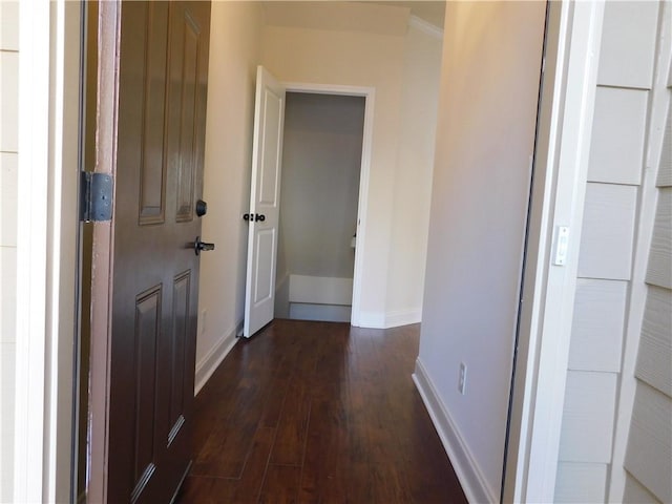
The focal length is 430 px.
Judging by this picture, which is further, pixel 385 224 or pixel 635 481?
pixel 385 224

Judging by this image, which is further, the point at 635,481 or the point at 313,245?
the point at 313,245

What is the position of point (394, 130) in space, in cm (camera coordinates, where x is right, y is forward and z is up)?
(53, 392, 110)

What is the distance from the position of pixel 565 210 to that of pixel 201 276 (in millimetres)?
1891

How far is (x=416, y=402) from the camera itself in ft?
8.23

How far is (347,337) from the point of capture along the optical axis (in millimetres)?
3730

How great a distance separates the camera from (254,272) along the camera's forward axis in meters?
3.45

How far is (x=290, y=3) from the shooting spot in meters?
3.58

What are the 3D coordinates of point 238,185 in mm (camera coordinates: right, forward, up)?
(-716, 3180, 492)

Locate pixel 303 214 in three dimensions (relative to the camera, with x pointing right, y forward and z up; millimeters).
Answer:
(-405, 5453, 471)

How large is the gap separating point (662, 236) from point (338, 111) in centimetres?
463

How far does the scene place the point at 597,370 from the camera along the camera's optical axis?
104 centimetres

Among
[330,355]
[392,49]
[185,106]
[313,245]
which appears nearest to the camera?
[185,106]

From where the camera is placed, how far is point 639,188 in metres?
1.01

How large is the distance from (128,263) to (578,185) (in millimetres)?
1053

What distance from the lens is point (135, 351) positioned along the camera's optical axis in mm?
1088

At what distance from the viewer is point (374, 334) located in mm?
3875

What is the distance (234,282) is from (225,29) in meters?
1.69

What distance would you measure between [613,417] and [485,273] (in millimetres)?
680

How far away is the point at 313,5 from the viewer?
11.9 feet

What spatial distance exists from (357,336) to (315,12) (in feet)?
9.21

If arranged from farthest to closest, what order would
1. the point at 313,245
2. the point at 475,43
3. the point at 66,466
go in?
the point at 313,245, the point at 475,43, the point at 66,466
